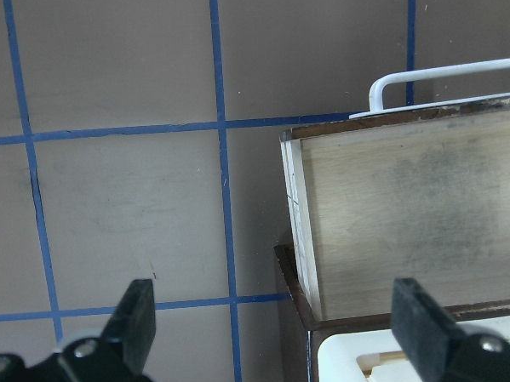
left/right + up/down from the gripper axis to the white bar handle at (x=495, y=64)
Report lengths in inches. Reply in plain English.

Aligning the claw with the white bar handle at (x=495, y=64) in the end effector's frame takes 8 in to the right and 4 in up.

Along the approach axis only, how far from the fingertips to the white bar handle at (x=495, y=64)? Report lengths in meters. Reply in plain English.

Along the tool axis, the white bar handle at (x=495, y=64) sits beyond the tool tip by 0.22 m.

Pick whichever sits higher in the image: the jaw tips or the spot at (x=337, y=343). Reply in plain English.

The jaw tips are higher in the image.

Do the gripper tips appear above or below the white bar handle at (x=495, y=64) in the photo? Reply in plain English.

The gripper tips appear below the white bar handle at (x=495, y=64) in the photo.

